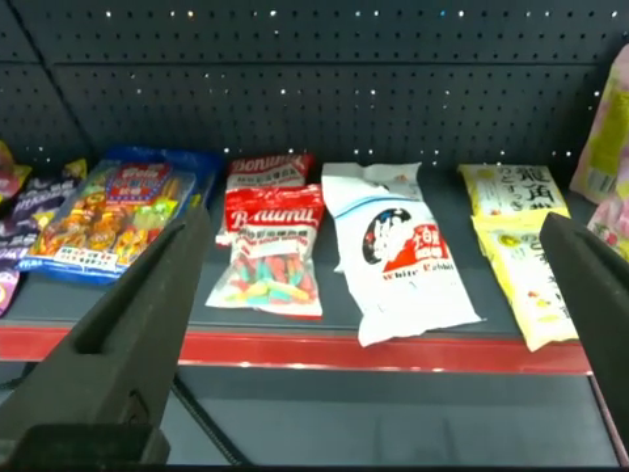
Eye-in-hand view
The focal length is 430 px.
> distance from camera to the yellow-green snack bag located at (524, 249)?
The depth is 46.3 cm.
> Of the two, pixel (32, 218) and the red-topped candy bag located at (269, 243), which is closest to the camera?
The red-topped candy bag located at (269, 243) is nearer the lens.
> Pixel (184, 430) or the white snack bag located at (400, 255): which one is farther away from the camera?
Pixel (184, 430) is more distant.
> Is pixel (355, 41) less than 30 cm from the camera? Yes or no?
No
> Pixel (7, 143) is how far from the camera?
Roughly 63.8 cm from the viewpoint.
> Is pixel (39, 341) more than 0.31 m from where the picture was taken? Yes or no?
Yes
